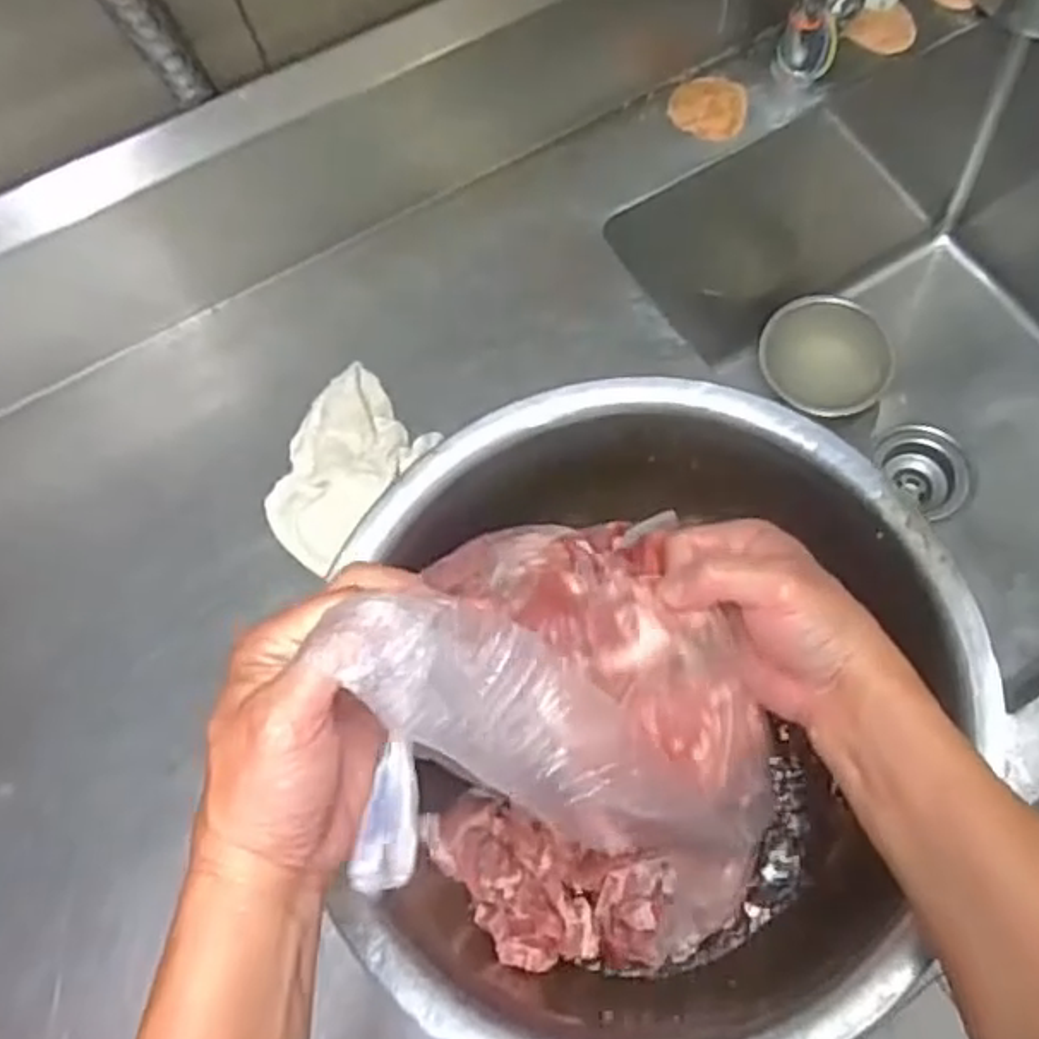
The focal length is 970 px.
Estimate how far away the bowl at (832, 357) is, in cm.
116.3
